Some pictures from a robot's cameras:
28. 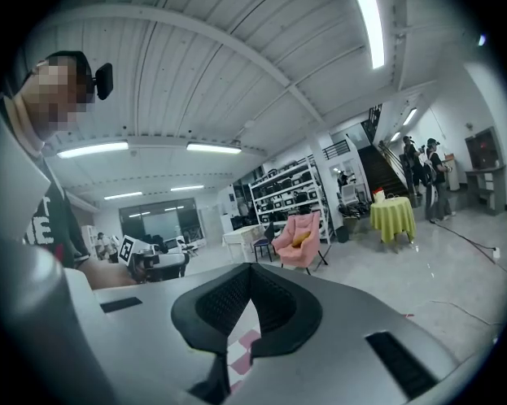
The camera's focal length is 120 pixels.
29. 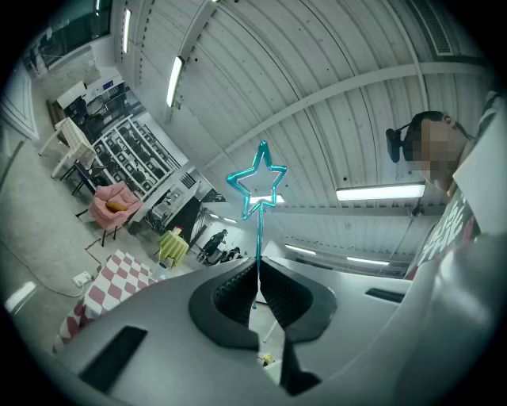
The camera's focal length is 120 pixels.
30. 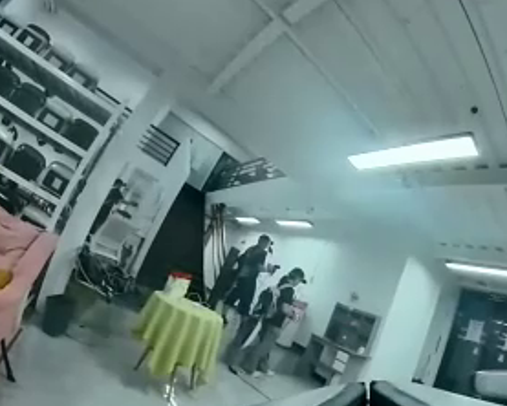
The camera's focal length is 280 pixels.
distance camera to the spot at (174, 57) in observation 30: 3.1 metres
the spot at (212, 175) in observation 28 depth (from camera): 4.4 metres
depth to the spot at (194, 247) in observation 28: 4.3 metres
